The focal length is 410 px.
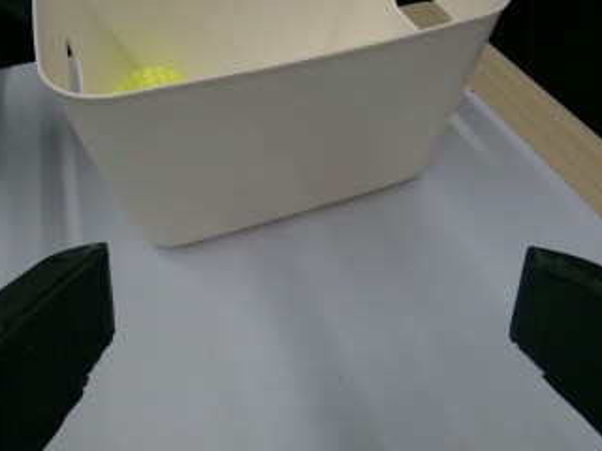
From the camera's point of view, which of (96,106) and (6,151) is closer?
(96,106)

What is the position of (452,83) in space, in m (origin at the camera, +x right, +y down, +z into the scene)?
(0.093, -0.088, 0.259)

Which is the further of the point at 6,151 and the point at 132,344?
the point at 6,151

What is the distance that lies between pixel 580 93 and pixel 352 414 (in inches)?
54.82

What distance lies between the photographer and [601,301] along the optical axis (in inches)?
2.80

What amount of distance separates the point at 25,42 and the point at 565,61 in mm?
1391

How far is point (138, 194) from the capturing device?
9.29 inches

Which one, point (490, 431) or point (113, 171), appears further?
point (490, 431)

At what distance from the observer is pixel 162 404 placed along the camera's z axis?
23.9 centimetres

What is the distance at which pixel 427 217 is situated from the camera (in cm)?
32.8

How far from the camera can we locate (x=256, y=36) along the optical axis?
0.375 metres

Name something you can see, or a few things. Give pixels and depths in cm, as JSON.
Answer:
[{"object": "bin", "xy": [268, 121], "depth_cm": 22.0}]

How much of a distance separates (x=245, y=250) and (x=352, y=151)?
0.347 ft

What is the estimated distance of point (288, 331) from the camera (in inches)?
10.61

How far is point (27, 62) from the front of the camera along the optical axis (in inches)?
16.54

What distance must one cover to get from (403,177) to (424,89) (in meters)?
0.093

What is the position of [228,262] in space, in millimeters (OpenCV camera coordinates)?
(-53, 27, 297)

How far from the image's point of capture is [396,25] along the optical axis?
339mm
